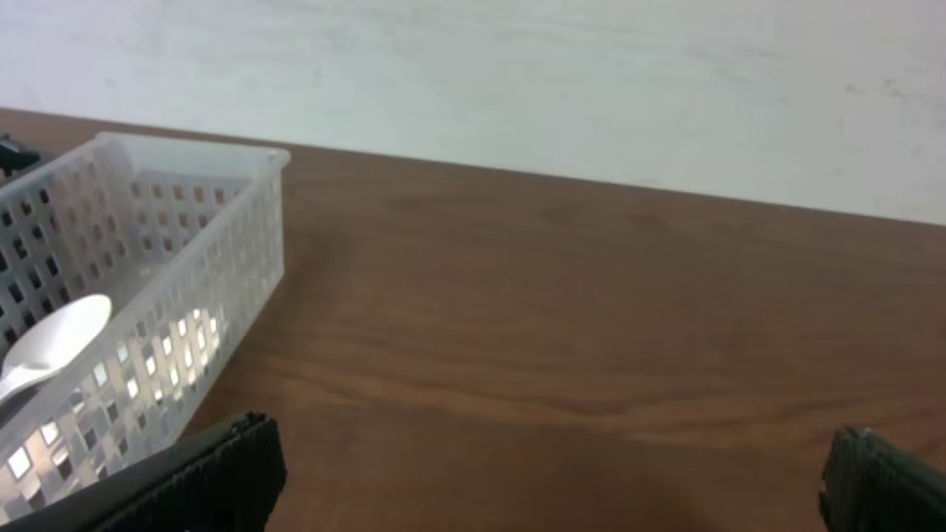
Please estimate the fingertips' distance from the white basket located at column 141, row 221. Give it in m. Roughly is fine. Tell me briefly. Answer: 0.41 m from the fingertips.
How far forward, along the gripper's axis, is the spoon from the tips of the jaws in m? Roughly is fine. Tell me briefly. Answer: Roughly 0.20 m ahead of the tips.
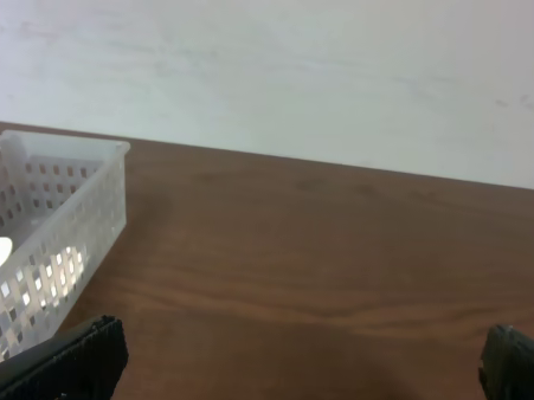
Please estimate the fingertips' distance from the white basket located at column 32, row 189. Give it in m. Roughly is fine. Tell me briefly. Answer: 0.41 m from the fingertips.
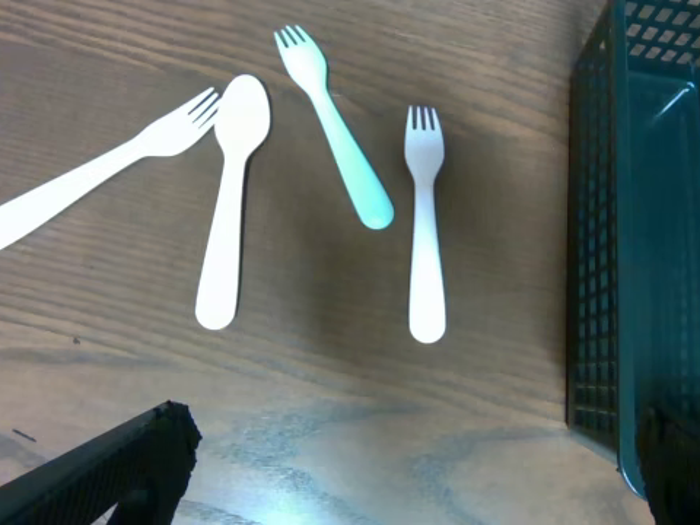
Please estimate the fingertips' distance from the white fork located at column 425, row 148. Give it in m. Roughly is fine. Tell me briefly. Answer: 0.25 m from the fingertips.
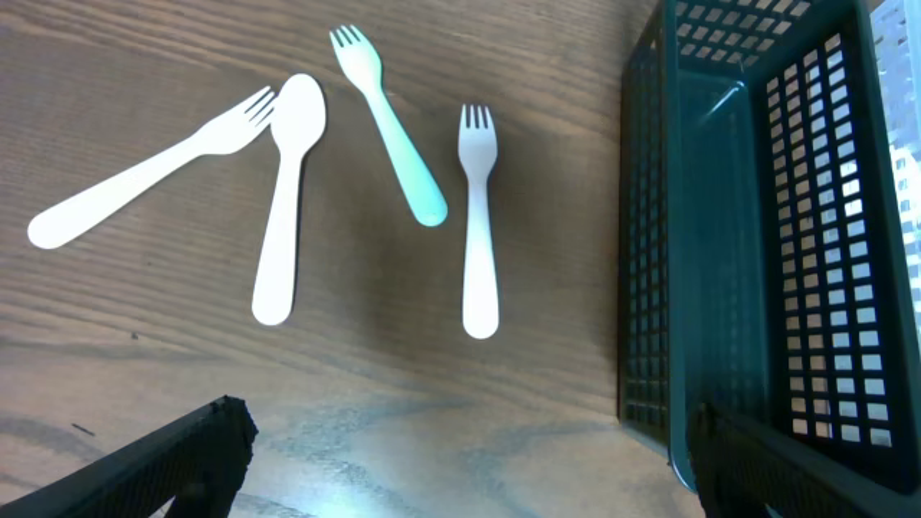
Please estimate the fingertips' distance from the dark basket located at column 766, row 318. Give it in m. Roughly is fine. Tell me briefly. Answer: 0.30 m from the fingertips.
